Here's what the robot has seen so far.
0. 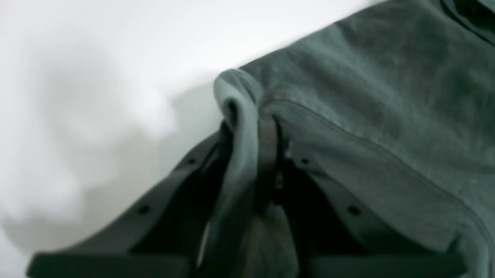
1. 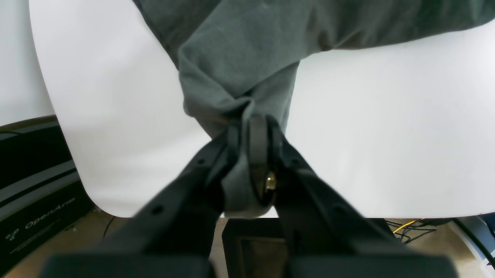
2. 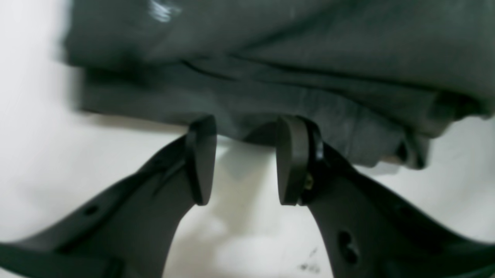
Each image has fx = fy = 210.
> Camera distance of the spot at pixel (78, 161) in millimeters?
136 mm.
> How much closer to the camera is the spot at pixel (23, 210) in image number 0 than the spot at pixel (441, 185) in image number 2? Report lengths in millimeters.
45 mm.
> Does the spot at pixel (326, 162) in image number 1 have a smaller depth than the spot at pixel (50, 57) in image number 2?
No.
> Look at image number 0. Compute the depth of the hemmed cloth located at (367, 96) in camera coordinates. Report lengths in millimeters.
138 mm.
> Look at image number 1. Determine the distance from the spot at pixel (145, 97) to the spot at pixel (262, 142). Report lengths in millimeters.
196 mm.
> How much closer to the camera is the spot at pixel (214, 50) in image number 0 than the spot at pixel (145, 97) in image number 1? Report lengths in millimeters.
111 mm.
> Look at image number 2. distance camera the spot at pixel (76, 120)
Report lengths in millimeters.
133 mm.
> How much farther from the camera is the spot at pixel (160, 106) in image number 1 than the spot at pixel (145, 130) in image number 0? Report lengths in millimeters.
122 mm.
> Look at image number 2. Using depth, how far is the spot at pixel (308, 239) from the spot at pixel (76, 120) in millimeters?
166 mm.
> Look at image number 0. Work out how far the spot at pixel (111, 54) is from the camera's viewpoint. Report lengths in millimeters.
125 mm.
